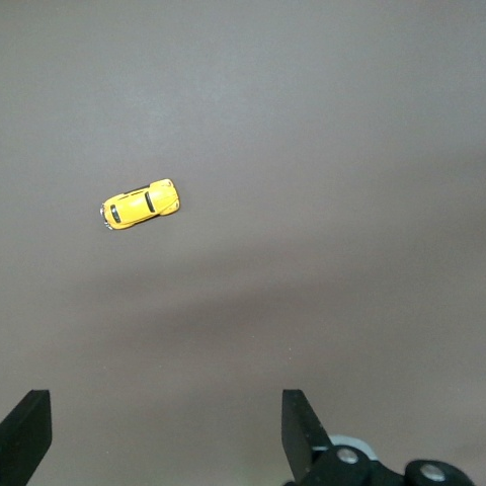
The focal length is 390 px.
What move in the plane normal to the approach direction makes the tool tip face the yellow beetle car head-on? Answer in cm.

left: 7.5 and up: 8.3

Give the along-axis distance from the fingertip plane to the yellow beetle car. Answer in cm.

37.8

